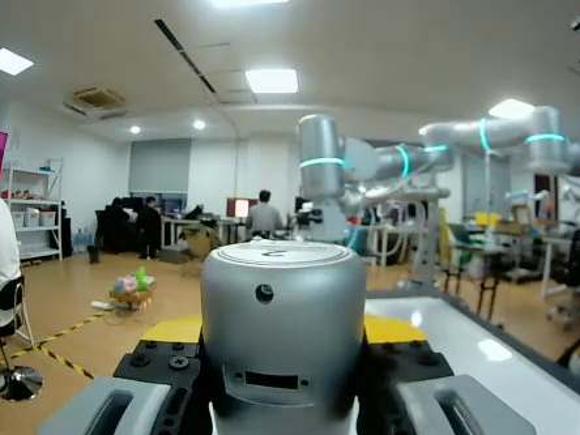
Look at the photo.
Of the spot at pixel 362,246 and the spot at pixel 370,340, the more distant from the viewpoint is the spot at pixel 362,246.
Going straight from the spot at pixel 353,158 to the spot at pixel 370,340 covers 0.587m.
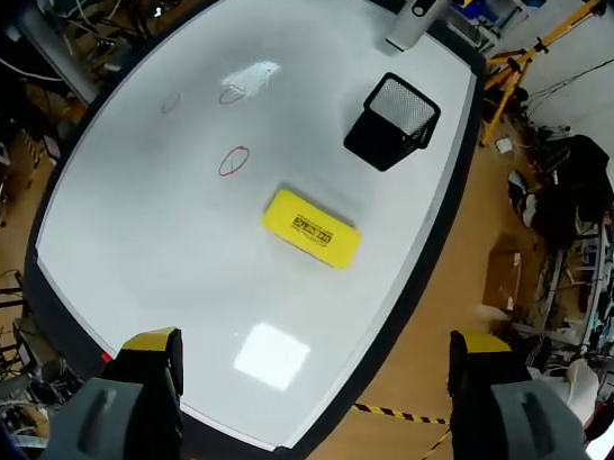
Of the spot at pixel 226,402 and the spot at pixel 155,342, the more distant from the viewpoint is the spot at pixel 226,402.
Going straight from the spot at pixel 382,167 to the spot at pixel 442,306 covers 1.201m.
